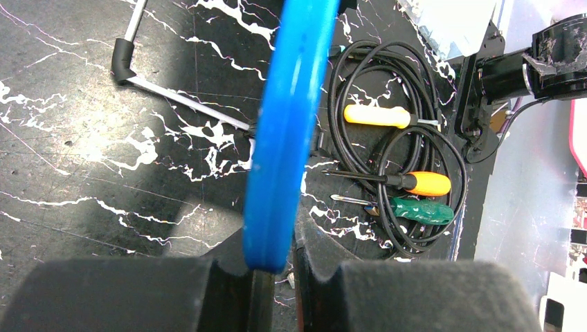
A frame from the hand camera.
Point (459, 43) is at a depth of 0.36 m.
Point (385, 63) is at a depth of 0.32 m.
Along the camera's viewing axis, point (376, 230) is 0.32 m out.
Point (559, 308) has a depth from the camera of 0.57 m.
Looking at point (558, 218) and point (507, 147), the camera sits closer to point (507, 147).
